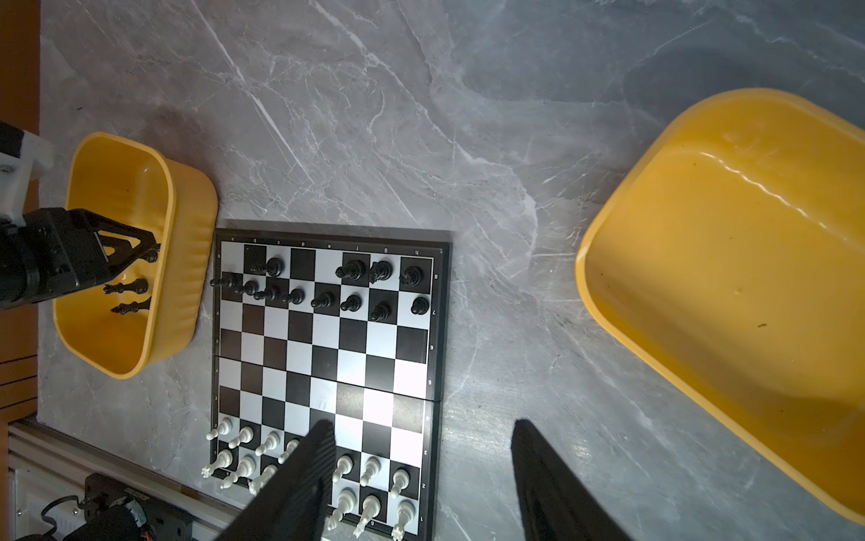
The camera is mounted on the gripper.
### Teleop check — nudging the hand 3 inches forward, would it still be short of the yellow tray seen at (722, 254)?
yes

### Teleop check — nudging the hand 3 inches forward, would it still be short of the board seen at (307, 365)?
yes

### Would you say the board is left or right of the gripper?
left

### Can you see if the yellow tray seen at (722, 254) is left of the fingertips?
no

